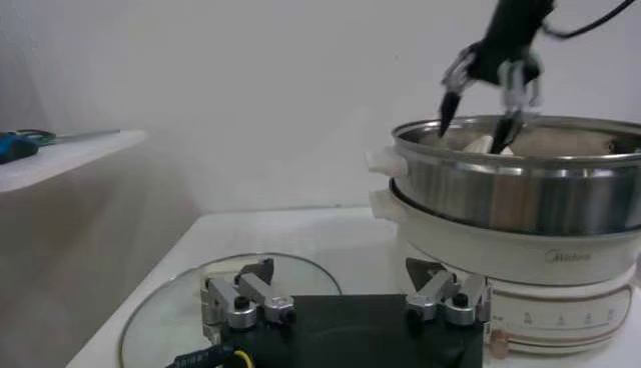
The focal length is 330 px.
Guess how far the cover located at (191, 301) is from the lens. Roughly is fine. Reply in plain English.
Estimated at 466 mm.
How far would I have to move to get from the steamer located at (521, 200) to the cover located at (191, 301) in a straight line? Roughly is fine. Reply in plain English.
Looks like 431 mm.
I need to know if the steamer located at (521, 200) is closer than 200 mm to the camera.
no
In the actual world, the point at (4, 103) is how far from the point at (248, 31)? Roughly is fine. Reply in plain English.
Around 552 mm.
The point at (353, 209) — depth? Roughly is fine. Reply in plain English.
Roughly 754 mm.
